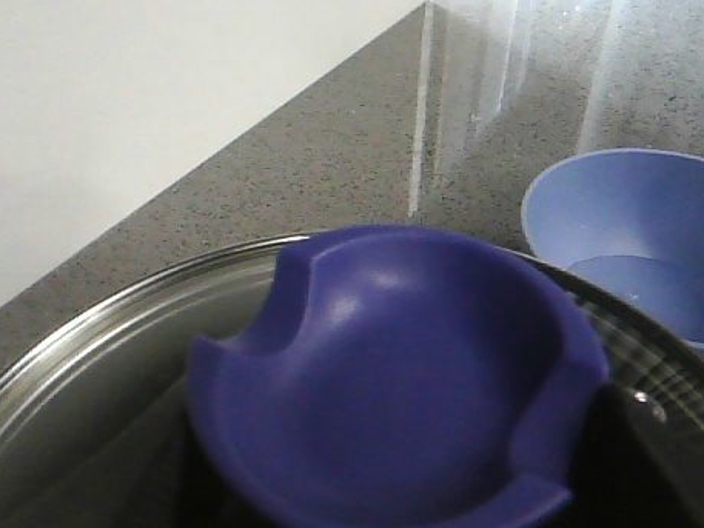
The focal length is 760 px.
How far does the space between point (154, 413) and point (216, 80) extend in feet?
1.312

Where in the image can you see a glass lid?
(51, 370)

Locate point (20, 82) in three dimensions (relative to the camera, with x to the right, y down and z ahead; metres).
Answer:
(-0.149, -0.082, 0.352)

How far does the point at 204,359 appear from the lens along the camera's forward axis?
0.365 feet

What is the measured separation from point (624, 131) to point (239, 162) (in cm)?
27.6

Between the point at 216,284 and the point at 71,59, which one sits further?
the point at 71,59

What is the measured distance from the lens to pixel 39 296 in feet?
1.286

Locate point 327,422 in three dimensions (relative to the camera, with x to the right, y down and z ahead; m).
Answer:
(-0.003, 0.023, 0.113)

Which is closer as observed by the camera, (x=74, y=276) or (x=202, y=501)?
(x=202, y=501)

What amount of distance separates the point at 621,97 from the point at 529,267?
0.500 m

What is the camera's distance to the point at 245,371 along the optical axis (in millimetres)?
112

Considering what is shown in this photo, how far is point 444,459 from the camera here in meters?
0.109

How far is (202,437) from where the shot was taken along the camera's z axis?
0.326 feet

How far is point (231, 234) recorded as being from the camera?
17.03 inches

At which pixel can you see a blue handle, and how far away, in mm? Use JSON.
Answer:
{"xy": [396, 385], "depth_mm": 120}

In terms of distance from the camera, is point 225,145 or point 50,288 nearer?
point 50,288

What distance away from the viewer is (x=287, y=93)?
1.814 feet

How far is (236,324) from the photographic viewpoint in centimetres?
19.3

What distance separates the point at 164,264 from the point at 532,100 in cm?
30.8
